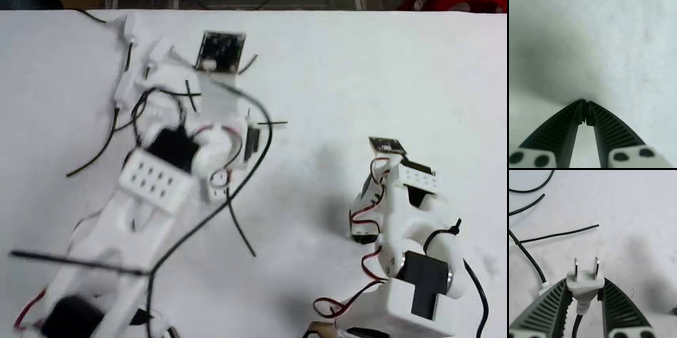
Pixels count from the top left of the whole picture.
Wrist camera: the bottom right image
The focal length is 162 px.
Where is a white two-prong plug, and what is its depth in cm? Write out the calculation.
Location: (585, 282)
Opposite edges: (568, 289), (604, 278)
Span in pixels = sqrt((604 - 568)**2 + (289 - 278)**2) = 38 px
Real span ~ 2.7 cm
Depth = focal length * real span / span in pixels = 162 * 2.7 / 38 = 11.5 cm
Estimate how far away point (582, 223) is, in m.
0.273
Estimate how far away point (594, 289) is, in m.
0.118
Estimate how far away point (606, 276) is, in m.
0.263
